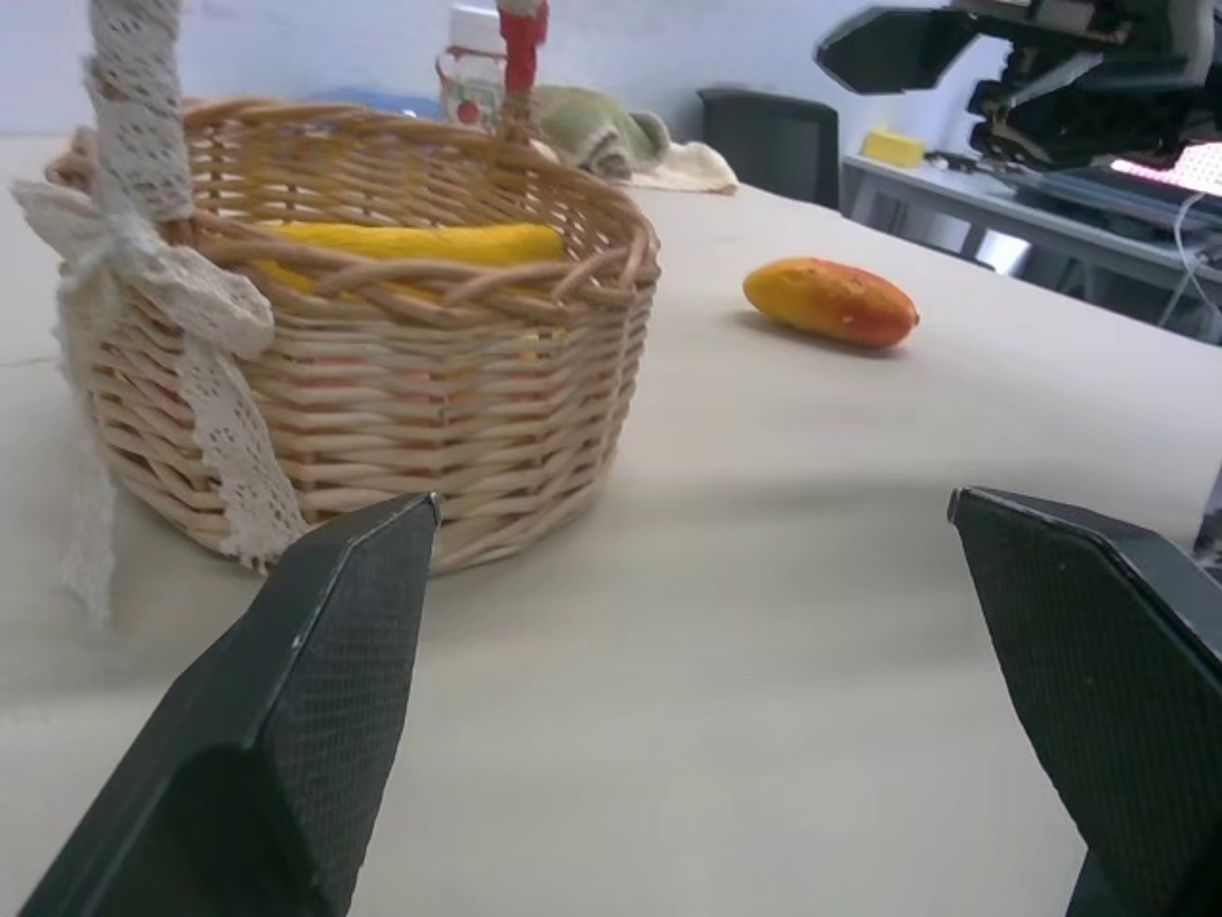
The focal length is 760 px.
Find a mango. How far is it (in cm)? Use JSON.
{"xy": [831, 302], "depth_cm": 45.8}
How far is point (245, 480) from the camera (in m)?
0.189
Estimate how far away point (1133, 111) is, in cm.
24.1
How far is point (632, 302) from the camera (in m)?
0.216
